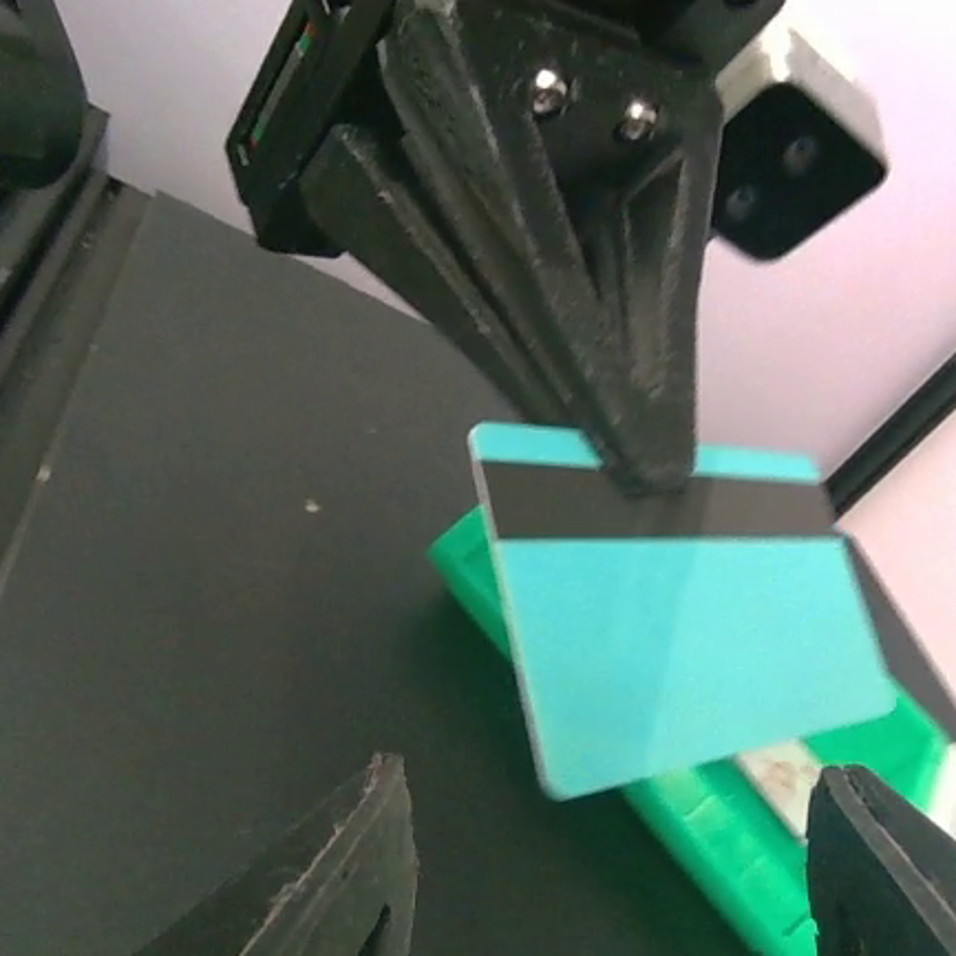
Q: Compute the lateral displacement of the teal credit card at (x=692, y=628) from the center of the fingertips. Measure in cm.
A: right by 1.3 cm
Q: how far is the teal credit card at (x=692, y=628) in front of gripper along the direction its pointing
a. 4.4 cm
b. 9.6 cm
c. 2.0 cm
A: a. 4.4 cm
